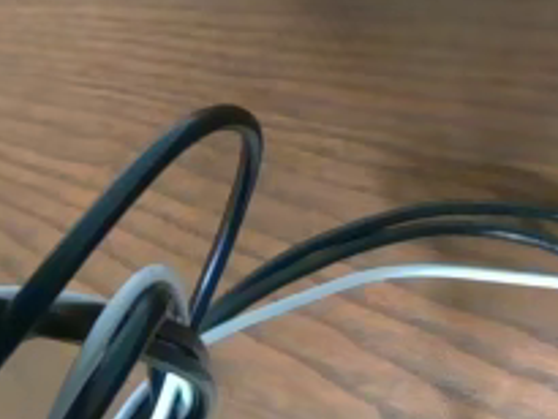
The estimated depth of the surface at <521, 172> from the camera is 26 centimetres.
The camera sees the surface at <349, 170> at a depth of 30 centimetres.
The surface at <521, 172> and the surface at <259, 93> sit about 10 centimetres from each other.
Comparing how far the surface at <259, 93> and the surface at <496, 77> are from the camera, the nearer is the surface at <496, 77>.
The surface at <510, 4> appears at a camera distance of 27 centimetres.
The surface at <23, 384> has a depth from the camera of 38 centimetres.
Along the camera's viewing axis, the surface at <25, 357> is 38 centimetres out.
